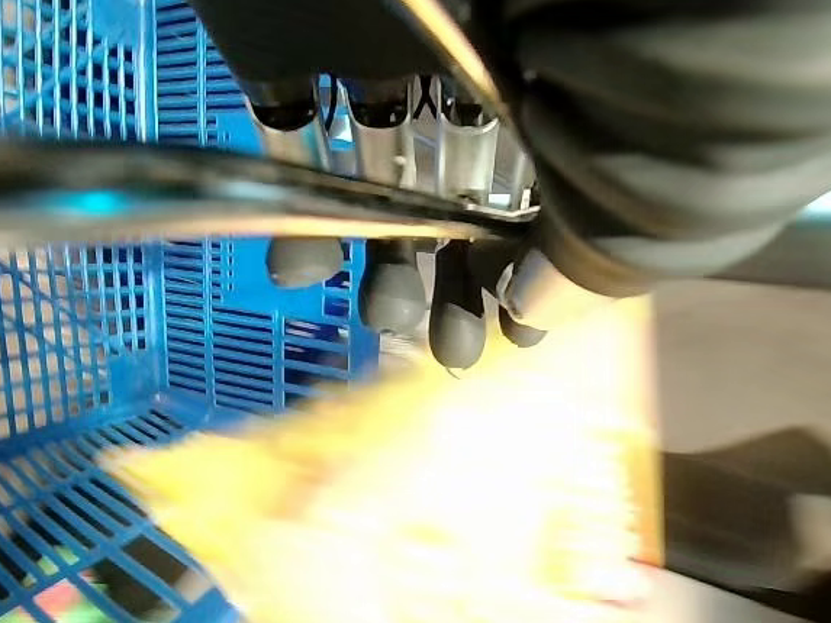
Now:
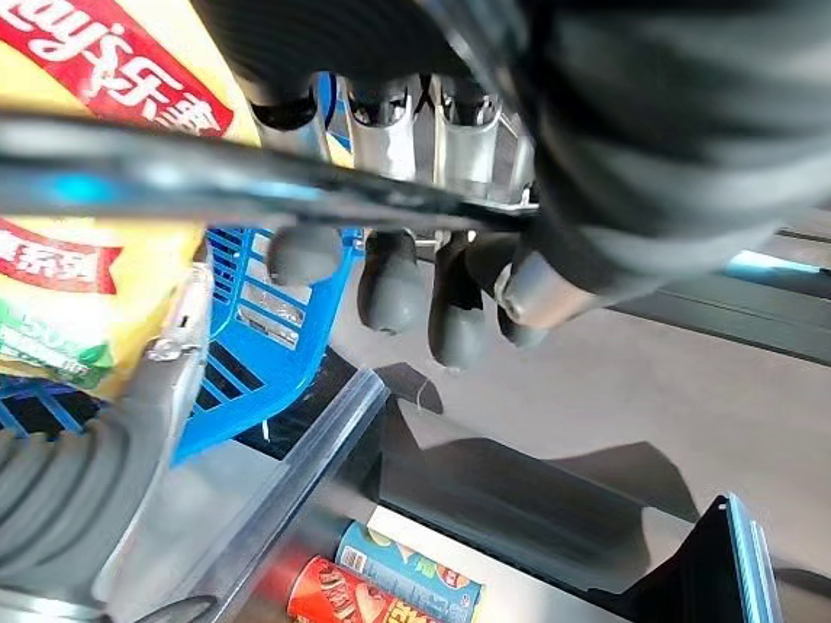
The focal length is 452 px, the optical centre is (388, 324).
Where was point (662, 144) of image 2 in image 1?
on the gripper
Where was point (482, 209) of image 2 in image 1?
on the gripper
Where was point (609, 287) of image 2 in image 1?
on the gripper
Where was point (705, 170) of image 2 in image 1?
on the gripper
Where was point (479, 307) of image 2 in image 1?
on the gripper
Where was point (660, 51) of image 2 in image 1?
on the gripper
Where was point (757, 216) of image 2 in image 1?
on the gripper
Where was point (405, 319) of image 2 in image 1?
moved
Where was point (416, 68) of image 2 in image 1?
on the gripper
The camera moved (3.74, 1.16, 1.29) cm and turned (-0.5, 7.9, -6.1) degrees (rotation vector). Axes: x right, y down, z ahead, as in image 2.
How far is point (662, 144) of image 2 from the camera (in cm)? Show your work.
Match in image 1: it moves with the camera, so can't triangulate
Depth ≈ 5.2 cm
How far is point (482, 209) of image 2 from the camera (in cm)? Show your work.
Match in image 1: it moves with the camera, so can't triangulate
Depth ≈ 9.4 cm
